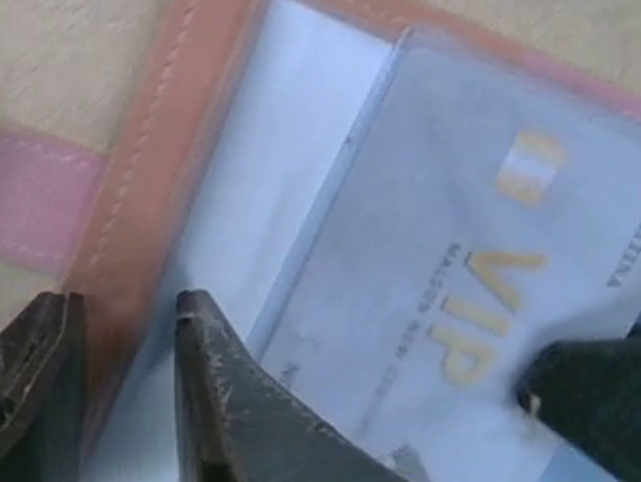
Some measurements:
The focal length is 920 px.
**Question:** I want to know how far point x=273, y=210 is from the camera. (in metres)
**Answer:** Its depth is about 0.156 metres.

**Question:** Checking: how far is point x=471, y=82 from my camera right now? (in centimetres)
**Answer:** Its depth is about 15.7 centimetres.

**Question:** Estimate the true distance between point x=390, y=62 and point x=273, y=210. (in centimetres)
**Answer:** It's about 3.1 centimetres.

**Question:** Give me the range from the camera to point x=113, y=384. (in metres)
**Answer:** Close to 0.155 metres.

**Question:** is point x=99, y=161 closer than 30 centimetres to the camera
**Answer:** yes

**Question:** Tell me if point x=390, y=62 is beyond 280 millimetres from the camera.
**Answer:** no

